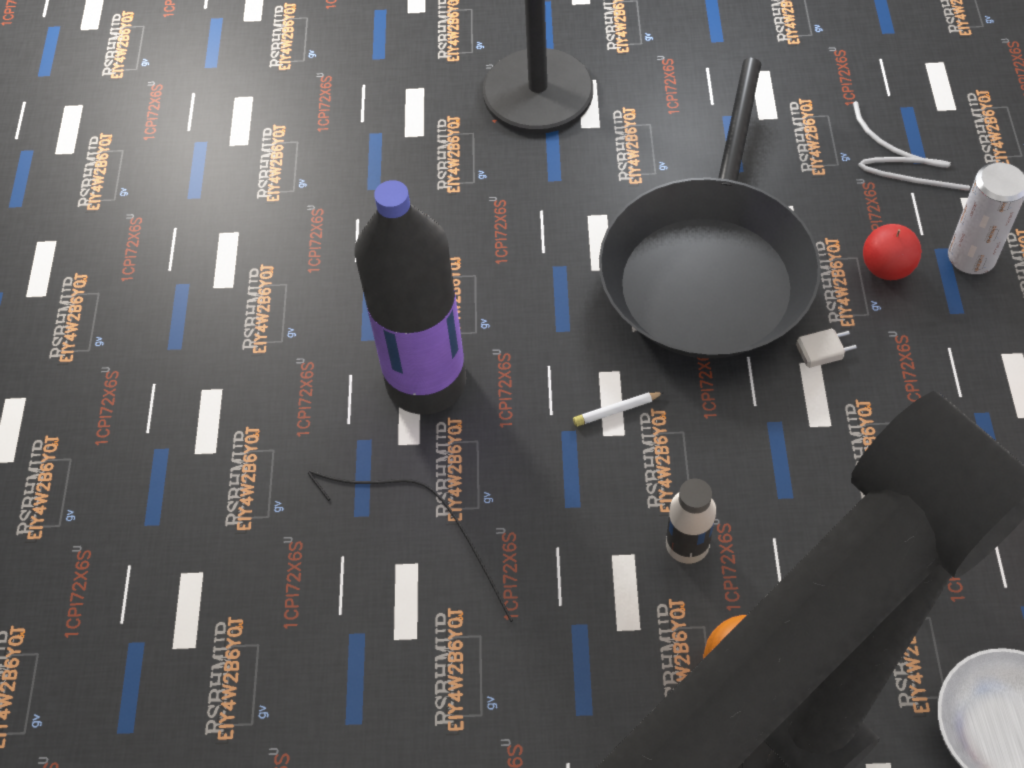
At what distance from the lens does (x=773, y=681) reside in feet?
2.30

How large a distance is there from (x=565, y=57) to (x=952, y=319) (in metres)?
0.57

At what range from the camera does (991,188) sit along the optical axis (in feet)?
4.52

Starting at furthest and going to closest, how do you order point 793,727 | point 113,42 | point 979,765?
point 113,42
point 979,765
point 793,727

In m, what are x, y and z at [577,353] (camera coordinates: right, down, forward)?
(0.071, -0.033, 1.454)

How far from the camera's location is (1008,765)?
119.8 centimetres

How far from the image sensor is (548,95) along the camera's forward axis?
163.7 cm

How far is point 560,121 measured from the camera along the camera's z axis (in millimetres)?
1614

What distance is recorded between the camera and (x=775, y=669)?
701 mm

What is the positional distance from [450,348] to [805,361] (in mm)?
385

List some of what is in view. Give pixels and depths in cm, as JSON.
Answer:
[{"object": "bottle", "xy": [691, 522], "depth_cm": 124.9}, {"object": "can", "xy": [987, 218], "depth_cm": 140.2}]

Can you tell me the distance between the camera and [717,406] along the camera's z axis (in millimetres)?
1411

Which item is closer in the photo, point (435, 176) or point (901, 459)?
point (901, 459)

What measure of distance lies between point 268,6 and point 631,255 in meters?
0.63

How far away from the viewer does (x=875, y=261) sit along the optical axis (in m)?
1.46

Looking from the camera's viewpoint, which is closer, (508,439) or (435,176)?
(508,439)

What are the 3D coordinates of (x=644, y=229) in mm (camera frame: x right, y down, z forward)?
(151, -176, 1524)

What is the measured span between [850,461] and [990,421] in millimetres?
156
